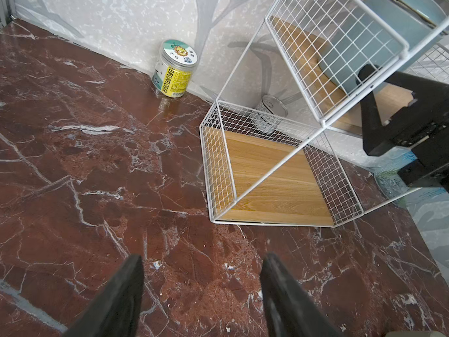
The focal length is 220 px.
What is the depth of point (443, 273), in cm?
61.8
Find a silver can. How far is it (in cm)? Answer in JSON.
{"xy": [269, 106], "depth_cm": 54.0}
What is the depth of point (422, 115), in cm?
15.5
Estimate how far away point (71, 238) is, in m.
0.276
